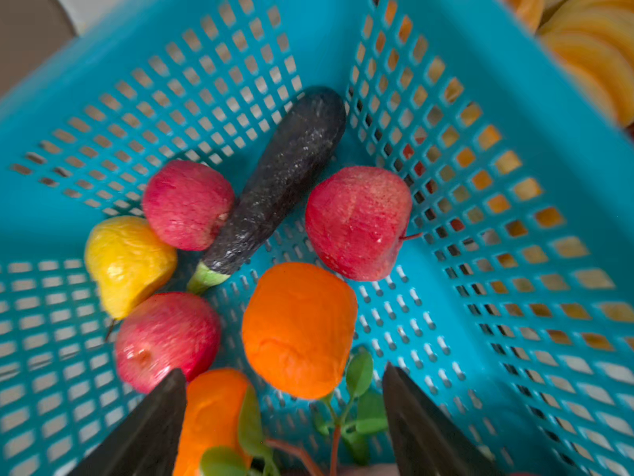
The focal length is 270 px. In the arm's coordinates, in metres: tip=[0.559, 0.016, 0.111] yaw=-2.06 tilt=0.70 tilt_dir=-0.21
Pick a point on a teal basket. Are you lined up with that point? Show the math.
Teal basket: pixel (512, 308)
Where the gripper would land if it went straight down: (295, 364)
Gap right in the picture ≈ 0.099 m
Gap up in the picture ≈ 0.022 m
Picture right, in the arm's axes = (cos(yaw), sin(yaw)) = (cos(-2.06), sin(-2.06)) = (-0.470, -0.883)
Picture up, in the arm's axes = (-sin(yaw), cos(yaw)) = (0.883, -0.470)
Move = gap right × picture right + gap up × picture up = 0.099 × (-0.470, -0.883) + 0.022 × (0.883, -0.470) = (-0.027, -0.098) m
Goal = tip + move = (0.559, 0.016) + (-0.027, -0.098) = (0.532, -0.082) m
Length of the move = √((-0.027)² + (-0.098)²) = 0.102 m
Lined up (within 0.02 m)? 0.102 ≥ 0.02, so no
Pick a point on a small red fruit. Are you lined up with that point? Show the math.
Small red fruit: pixel (169, 336)
Where the gripper would land if it went straight down: (295, 364)
Gap right in the picture ≈ -0.077 m
Gap up in the picture ≈ 0.007 m
Picture right, in the arm's axes = (cos(yaw), sin(yaw)) = (cos(-2.06), sin(-2.06)) = (-0.470, -0.883)
Picture up, in the arm's axes = (-sin(yaw), cos(yaw)) = (0.883, -0.470)
Move = gap right × picture right + gap up × picture up = -0.077 × (-0.470, -0.883) + 0.007 × (0.883, -0.470) = (0.042, 0.065) m
Goal = tip + move = (0.559, 0.016) + (0.042, 0.065) = (0.601, 0.081) m
Length of the move = √(0.042² + 0.065²) = 0.077 m
Lined up (within 0.02 m)? 0.077 ≥ 0.02, so no
